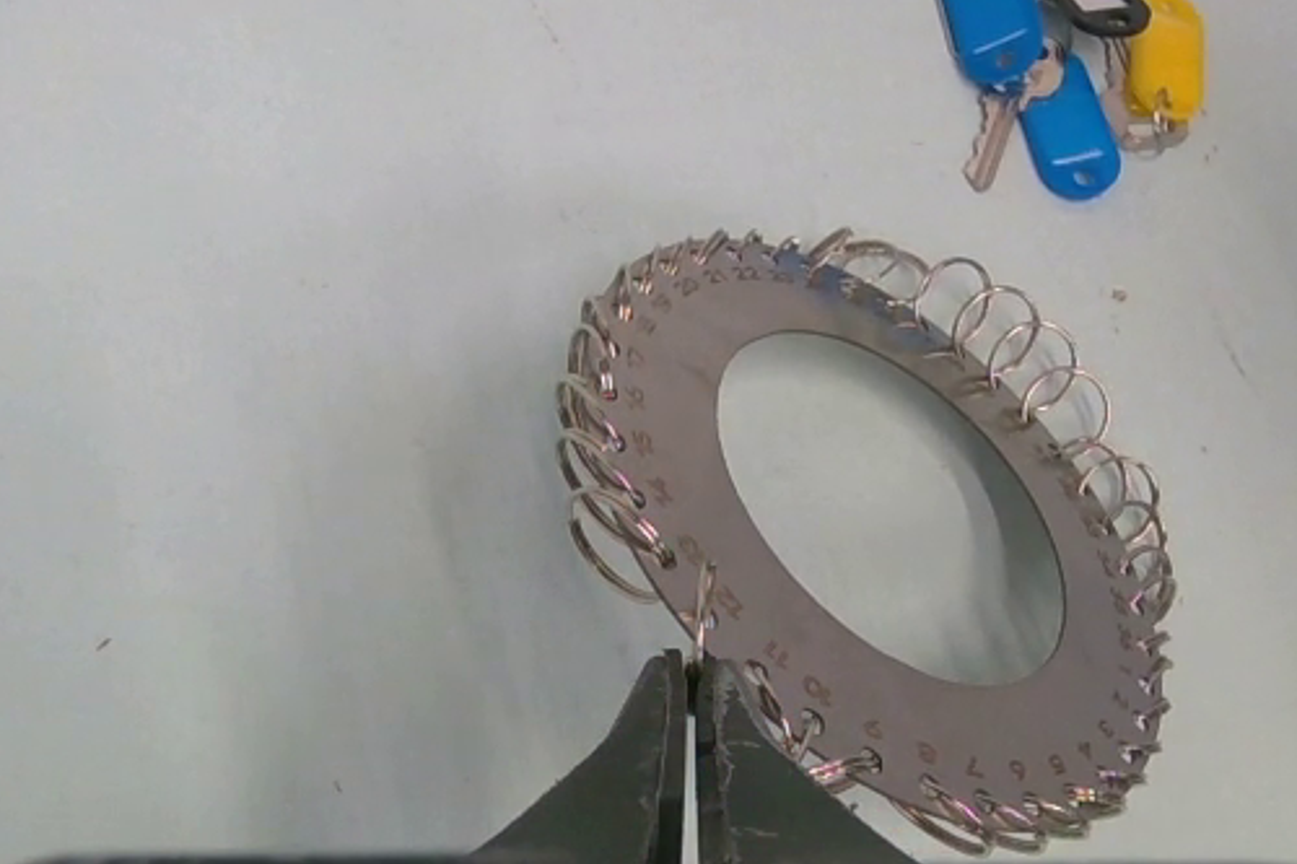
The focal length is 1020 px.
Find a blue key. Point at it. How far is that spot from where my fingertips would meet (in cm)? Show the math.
Where the fingertips would meet: at (691, 686), depth ≈ 14.9 cm
Blue key: at (1072, 149), depth ≈ 27.1 cm
Ahead = object depth - fingertip depth = 27.1 - 14.9 = 12.2 cm
Right of the fingertips ≈ 10.1 cm
Down from the fingertips ≈ -13.0 cm
Total distance = sqrt(ahead^2 + right^2 + down^2) = sqrt(12.2^2 + 10.1^2 + (-13.0)^2) = 20.5 cm
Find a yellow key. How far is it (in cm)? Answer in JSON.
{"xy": [1166, 58], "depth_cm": 28.4}
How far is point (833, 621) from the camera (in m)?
0.17
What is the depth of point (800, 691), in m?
0.16
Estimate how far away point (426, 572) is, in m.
0.22
